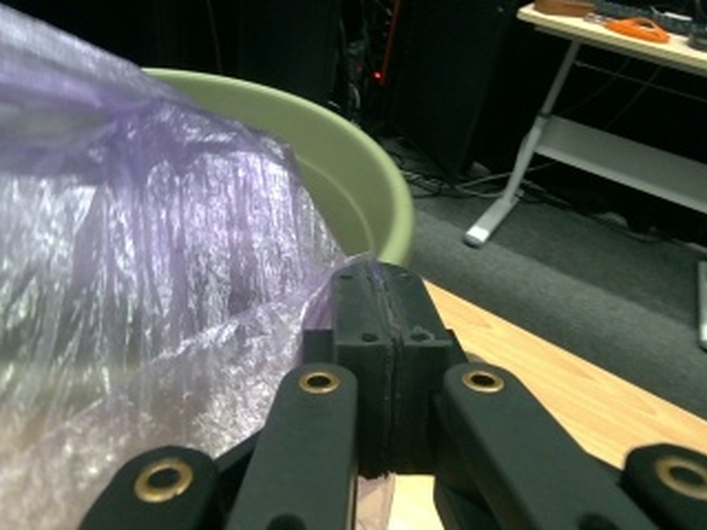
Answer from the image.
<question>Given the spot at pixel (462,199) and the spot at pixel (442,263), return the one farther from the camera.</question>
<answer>The spot at pixel (462,199), I'd say.</answer>
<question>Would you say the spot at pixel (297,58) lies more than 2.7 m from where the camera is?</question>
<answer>No.</answer>
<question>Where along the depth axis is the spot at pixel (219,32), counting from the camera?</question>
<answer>Roughly 1.37 m from the viewpoint.</answer>
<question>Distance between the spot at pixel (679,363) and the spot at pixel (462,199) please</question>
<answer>0.90 m</answer>
